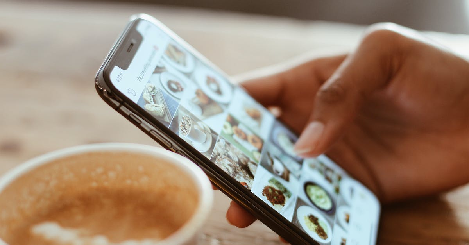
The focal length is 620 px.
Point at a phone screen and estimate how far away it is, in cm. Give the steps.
Position in the image: (244, 140)
Endpoints: (136, 53), (374, 241)
Size in pixels = √((374 − 136)² + (241 − 53)²) = 303 px
Real size ≈ 11.5 cm
Distance = focal length × real size / size in pixels = 620 × 11.5 / 303 = 23.5 cm
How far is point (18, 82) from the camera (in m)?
0.333
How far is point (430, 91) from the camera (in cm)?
26.6
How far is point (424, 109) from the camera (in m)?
0.273
